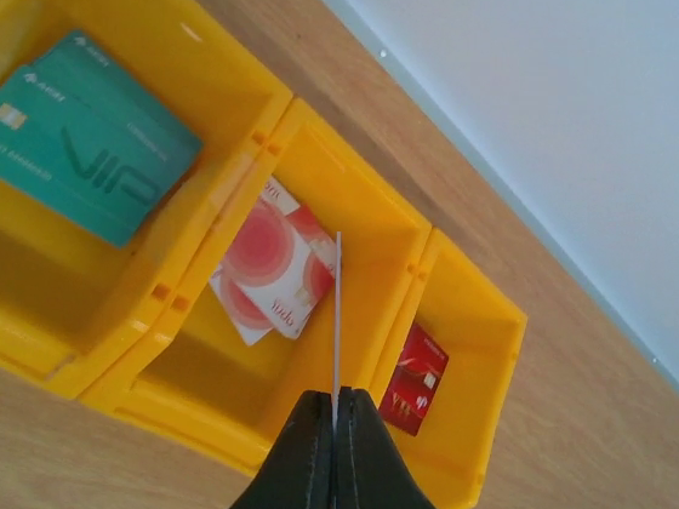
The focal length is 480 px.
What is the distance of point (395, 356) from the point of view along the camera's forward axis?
277mm

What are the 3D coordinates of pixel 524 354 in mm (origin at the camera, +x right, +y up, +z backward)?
(189, -102, -488)

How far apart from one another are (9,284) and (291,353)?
16.4 cm

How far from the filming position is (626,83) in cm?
35.0

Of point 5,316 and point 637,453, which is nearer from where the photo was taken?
point 5,316

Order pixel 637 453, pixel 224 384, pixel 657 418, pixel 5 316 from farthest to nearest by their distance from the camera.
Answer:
pixel 657 418
pixel 637 453
pixel 224 384
pixel 5 316

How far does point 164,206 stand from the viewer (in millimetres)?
269

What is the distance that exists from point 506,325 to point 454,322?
38 millimetres

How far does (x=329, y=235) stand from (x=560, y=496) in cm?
40.3

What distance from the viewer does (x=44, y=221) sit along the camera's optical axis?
0.239 metres

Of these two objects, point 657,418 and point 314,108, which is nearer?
point 314,108

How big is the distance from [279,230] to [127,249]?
0.091 meters

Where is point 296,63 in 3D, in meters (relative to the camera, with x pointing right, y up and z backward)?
(-0.032, 0.141, -0.346)

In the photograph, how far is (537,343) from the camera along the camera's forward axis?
0.505 metres

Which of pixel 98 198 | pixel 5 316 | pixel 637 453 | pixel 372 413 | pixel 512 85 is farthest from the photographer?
pixel 637 453

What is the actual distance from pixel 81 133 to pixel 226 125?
73 millimetres

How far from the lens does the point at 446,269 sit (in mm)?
321

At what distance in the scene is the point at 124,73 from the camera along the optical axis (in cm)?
25.3

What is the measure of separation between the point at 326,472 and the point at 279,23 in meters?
0.340

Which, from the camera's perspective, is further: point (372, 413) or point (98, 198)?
point (98, 198)

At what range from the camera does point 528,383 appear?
48.8 centimetres

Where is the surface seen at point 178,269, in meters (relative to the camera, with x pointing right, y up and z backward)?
(-0.070, -0.007, -0.205)

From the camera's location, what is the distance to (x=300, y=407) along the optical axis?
8.4 centimetres
